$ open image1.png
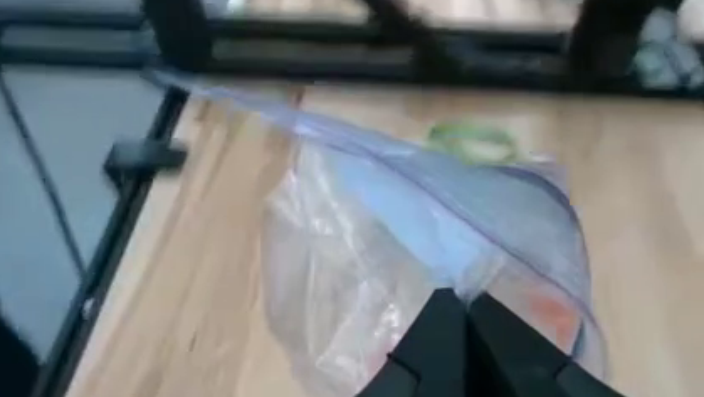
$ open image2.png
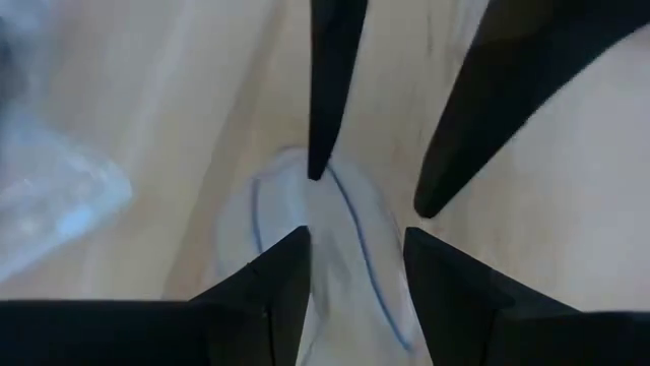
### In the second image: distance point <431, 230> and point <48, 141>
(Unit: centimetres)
18

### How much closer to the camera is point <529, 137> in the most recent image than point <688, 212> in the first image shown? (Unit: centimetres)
21

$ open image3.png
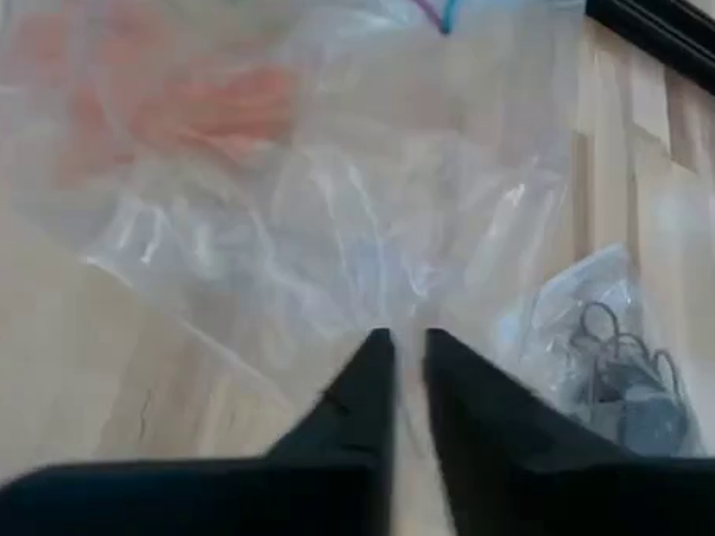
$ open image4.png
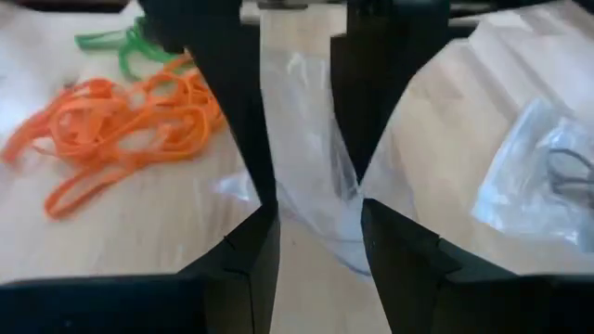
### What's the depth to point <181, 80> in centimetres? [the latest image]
22

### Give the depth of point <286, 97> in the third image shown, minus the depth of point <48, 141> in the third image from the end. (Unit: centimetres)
14

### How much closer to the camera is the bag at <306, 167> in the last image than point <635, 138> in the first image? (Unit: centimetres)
24

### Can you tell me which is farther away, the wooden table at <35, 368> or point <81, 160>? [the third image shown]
point <81, 160>

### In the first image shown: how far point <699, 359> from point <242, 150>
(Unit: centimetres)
36

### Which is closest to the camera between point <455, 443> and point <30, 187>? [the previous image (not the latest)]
point <455, 443>

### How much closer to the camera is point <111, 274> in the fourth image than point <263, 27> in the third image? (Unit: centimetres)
15

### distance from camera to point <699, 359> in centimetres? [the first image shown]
31

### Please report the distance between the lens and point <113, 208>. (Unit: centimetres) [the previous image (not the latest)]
23

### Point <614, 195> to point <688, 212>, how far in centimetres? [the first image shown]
6

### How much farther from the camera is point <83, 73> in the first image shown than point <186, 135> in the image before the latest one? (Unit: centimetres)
26

